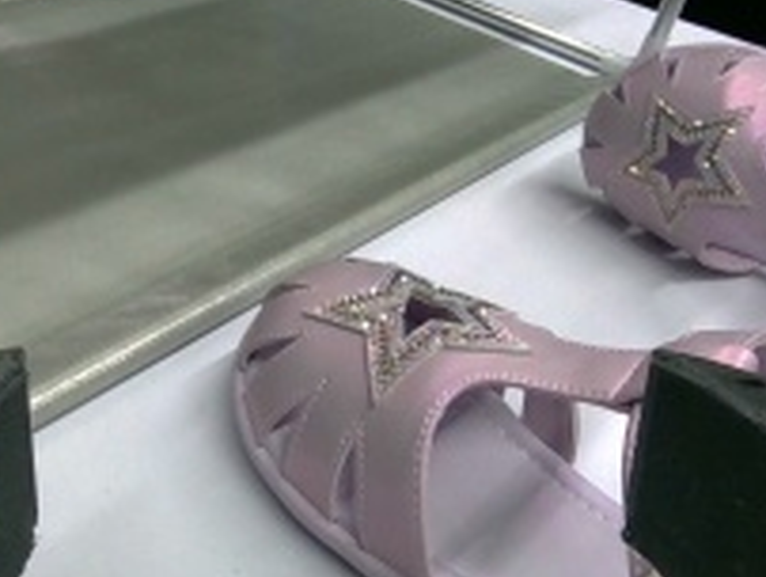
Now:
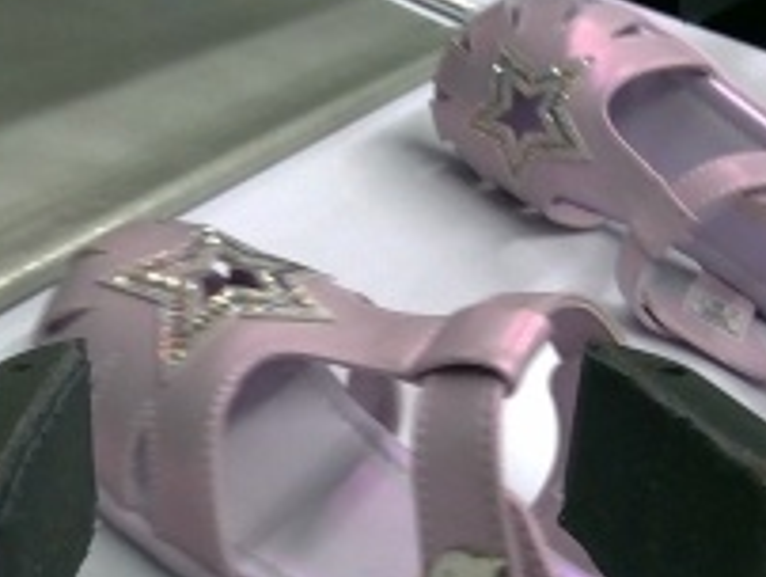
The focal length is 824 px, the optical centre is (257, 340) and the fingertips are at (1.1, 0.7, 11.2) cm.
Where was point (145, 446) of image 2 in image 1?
[355, 463]
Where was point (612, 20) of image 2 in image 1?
out of view
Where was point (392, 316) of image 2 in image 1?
[589, 350]
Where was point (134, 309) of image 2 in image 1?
[339, 338]
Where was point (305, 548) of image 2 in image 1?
[495, 564]
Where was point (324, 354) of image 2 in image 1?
[529, 383]
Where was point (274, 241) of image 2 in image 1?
[449, 279]
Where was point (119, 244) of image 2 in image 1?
[316, 280]
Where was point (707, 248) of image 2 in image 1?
out of view
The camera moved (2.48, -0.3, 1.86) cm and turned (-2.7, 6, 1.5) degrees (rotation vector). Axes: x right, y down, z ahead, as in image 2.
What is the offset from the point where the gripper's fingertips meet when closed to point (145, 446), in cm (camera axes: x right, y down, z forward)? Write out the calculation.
Match in image 1: (355, 463)
Lens distortion: small
With the camera's turn undone = (355, 463) rotated by (2.7, -6, -1.5) degrees = (271, 421)
Parallax in x = 271 − 145 = 126 px
Pixels from centre = 271 − 257 = 14 px
Depth = (focal length × move right − pixels from centre × move ahead) / parallax = (824 × 2.48 − 14 × 1.86) / 126 = (2043.52 − 26.04) / 126 = 2017.48 / 126 = 16.0 cm
Right of the camera = (x − centre x) × depth / focal length = (145 − 257) × 16.0 / 824 = -2.2 cm
Down from the camera = (y − centre y) × depth / focal length = (446 − 340) × 16.0 / 824 = 2.1 cm
Offset = (right, down, depth) − fingertips = (-2.2, 2.1, 16.0) − (1.1, 0.7, 11.2) = (-3.3, 1.4, 4.8) cm
Would closing now pinch that exact spot? no
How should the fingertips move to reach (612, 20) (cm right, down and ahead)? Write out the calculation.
Match in image 1: out of view, so can't triangulate
Depth ≈ 26.1 cm
Right of the camera = (x − centre x) × depth / focal length = (612 − 257) × 26.1 / 824 = 11.2 cm
Down from the camera = (y − centre y) × depth / focal length = (20 − 340) × 26.1 / 824 = -10.1 cm
Offset = (right, down, depth) − fingertips = (11.2, -10.1, 26.1) − (1.1, 0.7, 11.2) = (10.1, -10.8, 14.9) cm
Would closing now pinch that exact spot? no
